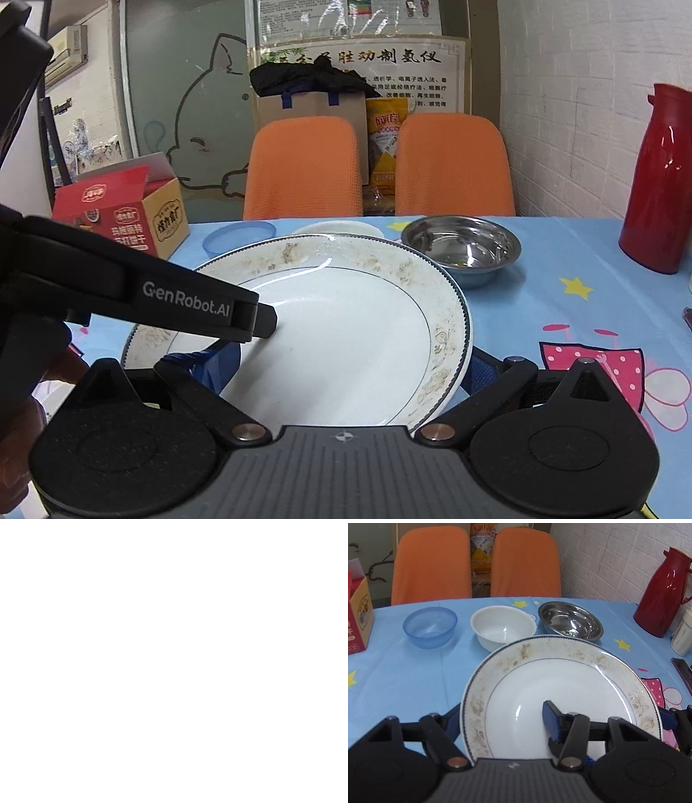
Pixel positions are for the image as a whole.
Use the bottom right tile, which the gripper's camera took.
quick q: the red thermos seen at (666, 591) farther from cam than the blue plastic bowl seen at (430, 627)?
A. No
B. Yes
B
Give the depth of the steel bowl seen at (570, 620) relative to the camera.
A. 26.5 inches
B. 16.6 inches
B
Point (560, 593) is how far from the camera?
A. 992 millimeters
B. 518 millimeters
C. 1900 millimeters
A
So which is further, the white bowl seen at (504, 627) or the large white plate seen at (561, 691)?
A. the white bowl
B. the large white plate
A
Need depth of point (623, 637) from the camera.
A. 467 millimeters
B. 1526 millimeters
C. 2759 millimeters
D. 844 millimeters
A
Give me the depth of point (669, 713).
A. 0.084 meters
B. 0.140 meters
B
